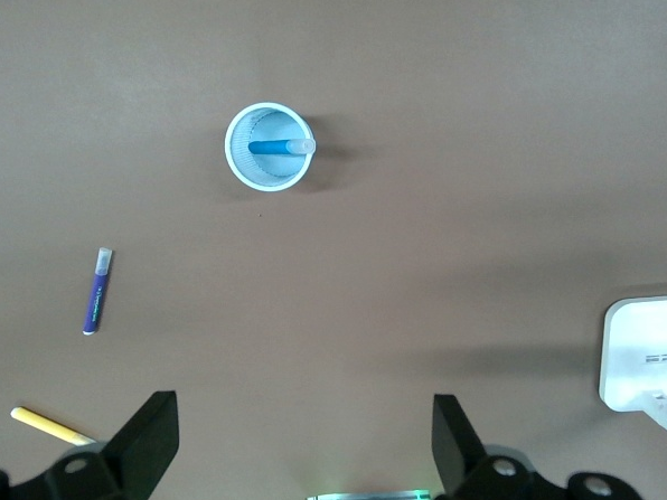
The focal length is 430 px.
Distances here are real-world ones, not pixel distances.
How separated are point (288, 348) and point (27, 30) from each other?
1.680ft

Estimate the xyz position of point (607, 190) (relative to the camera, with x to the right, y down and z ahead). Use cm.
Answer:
(34.5, -7.5, 53.7)

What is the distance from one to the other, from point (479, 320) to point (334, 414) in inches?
9.99

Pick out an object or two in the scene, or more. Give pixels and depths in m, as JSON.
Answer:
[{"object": "blue cup", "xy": [269, 148], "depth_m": 0.493}]

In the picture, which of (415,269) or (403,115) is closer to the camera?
(403,115)

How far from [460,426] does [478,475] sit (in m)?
0.022

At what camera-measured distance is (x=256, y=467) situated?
676 millimetres

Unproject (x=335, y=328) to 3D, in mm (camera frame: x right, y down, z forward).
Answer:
(2, 109, 605)

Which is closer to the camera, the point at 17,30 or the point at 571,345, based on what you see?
the point at 17,30

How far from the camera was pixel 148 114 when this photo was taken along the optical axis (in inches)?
21.10

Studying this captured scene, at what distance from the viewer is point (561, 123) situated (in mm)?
518

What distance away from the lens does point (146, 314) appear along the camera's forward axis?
61.2cm

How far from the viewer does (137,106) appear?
0.534m

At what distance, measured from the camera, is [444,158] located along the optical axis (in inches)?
21.07

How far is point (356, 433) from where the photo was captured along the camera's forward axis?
651 mm

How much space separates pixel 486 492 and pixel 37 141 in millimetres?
643

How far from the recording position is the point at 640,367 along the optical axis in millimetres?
581
